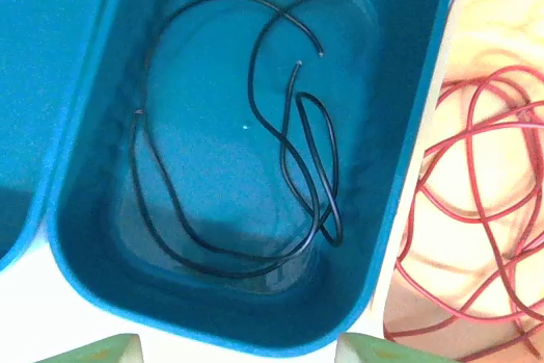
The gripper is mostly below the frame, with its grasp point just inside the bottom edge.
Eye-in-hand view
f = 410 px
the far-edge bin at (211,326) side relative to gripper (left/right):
Left.
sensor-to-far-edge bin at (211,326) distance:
8.0 inches.
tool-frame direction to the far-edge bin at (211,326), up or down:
Down.
